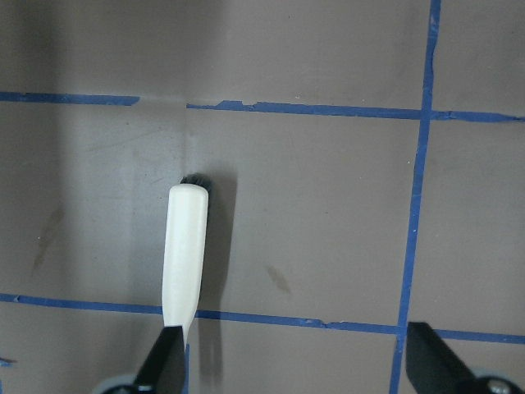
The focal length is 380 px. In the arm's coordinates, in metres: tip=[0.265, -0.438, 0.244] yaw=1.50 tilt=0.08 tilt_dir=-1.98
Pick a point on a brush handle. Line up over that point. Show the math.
Brush handle: pixel (189, 199)
Going straight down, the gripper lands at: (293, 228)
Offset right in the image ≈ -0.098 m
Offset up in the image ≈ 0.040 m
Image right, in the arm's axes = (cos(yaw), sin(yaw)) = (cos(1.50), sin(1.50)) = (0.071, 0.997)
Image up, in the arm's axes = (-sin(yaw), cos(yaw)) = (-0.997, 0.071)
Move = offset right × image right + offset up × image up = -0.098 × (0.071, 0.997) + 0.040 × (-0.997, 0.071) = (-0.047, -0.095) m
Goal = tip + move = (0.265, -0.438) + (-0.047, -0.095) = (0.218, -0.533) m
Distance to move = √((-0.047)² + (-0.095)²) = 0.106 m
Lined up before the move (within 0.02 m)? 0.106 ≥ 0.02, so no
